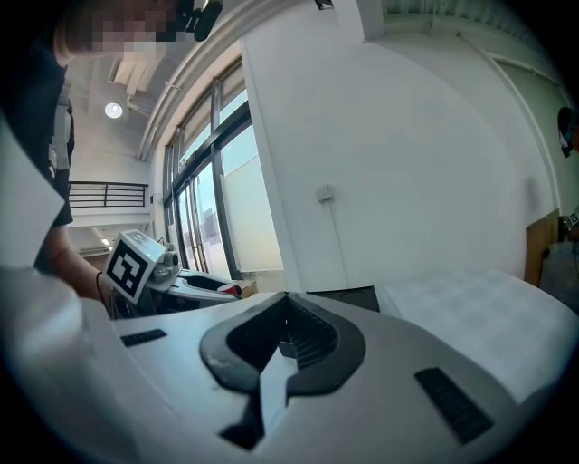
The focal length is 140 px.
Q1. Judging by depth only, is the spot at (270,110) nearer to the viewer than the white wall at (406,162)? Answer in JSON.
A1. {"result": false}

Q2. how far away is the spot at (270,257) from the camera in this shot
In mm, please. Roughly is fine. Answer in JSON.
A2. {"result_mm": 1401}

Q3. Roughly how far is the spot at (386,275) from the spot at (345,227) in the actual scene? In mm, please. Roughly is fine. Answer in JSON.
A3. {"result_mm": 356}

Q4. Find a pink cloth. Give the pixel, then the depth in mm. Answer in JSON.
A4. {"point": null, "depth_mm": null}

